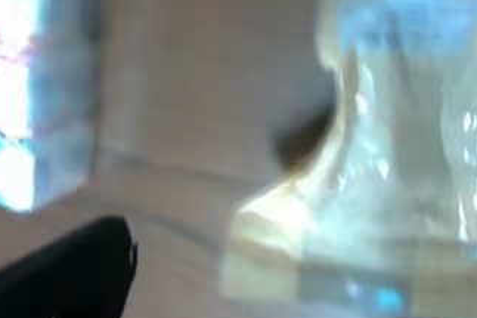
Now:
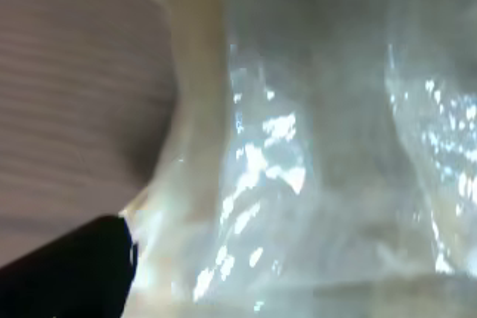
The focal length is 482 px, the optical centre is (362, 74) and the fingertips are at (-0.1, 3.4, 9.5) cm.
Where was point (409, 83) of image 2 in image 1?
[454, 123]
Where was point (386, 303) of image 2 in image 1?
[424, 252]
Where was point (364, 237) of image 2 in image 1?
[417, 210]
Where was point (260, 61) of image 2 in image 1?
[375, 105]
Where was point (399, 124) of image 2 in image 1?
[445, 146]
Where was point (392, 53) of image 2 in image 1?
[446, 104]
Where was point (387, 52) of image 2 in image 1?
[443, 103]
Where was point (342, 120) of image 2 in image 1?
[413, 140]
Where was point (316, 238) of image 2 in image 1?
[389, 206]
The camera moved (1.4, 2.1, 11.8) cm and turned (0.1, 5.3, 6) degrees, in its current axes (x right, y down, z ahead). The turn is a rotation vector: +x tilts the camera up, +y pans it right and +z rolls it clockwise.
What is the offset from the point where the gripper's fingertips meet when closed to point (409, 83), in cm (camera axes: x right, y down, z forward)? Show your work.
Match in image 1: (454, 123)
Lens distortion: small
With the camera's turn undone = (454, 123) rotated by (-0.1, -5.3, -6) degrees = (413, 116)
Disparity in y = 116 − 83 = 33 px
Pixels from centre = 116 − 74 = 42 px
Depth = (focal length × move down − pixels from centre × move ahead) ÷ disparity = (482 × 2.1 − 42 × 11.8) ÷ 33 = (1012.2 − 495.6) ÷ 33 = 516.6 ÷ 33 = 15.7 cm
Right of the camera = (x − centre x) × depth ÷ focal length = (409 − 362) × 15.7 ÷ 482 = 1.5 cm
Down from the camera = (y − centre y) × depth ÷ focal length = (83 − 74) × 15.7 ÷ 482 = 0.3 cm
Offset = (right, down, depth) − fingertips = (1.5, 0.3, 15.7) − (-0.1, 3.4, 9.5) = (1.6, -3.1, 6.2) cm
Between the fingers? no
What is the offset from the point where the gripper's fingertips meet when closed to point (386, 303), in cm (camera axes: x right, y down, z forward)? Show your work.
Match in image 1: (424, 252)
Lens distortion: small
With the camera's turn undone = (424, 252) rotated by (-0.1, -5.3, -6) degrees = (397, 246)
Disparity in y = 246 − 303 = -57 px
Pixels from centre = 246 − 74 = 172 px
Depth = (focal length × move down − pixels from centre × move ahead) ÷ disparity = (482 × 2.1 − 172 × 11.8) ÷ (-57) = (1012.2 − 2029.6) ÷ (-57) = -1017.4 ÷ (-57) = 17.8 cm
Right of the camera = (x − centre x) × depth ÷ focal length = (386 − 362) × 17.8 ÷ 482 = 0.9 cm
Down from the camera = (y − centre y) × depth ÷ focal length = (303 − 74) × 17.8 ÷ 482 = 8.5 cm
Offset = (right, down, depth) − fingertips = (0.9, 8.5, 17.8) − (-0.1, 3.4, 9.5) = (1.0, 5.1, 8.3) cm
Between the fingers? no
